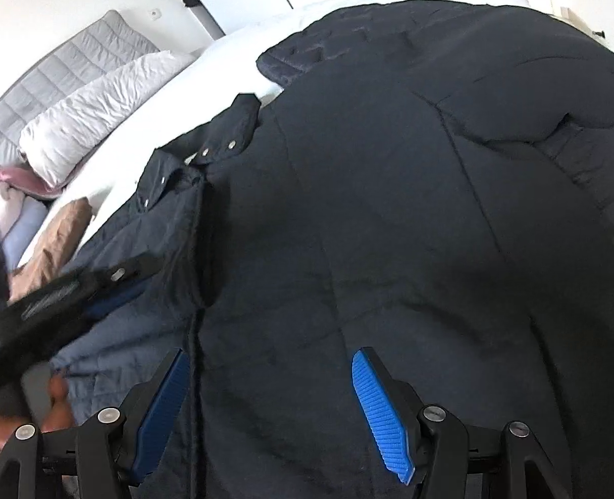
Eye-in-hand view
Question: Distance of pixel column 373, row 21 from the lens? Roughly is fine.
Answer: 0.35 meters

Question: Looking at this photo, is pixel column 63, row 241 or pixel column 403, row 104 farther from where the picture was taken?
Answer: pixel column 63, row 241

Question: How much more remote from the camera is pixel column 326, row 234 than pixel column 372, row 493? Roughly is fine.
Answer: 0.11 meters

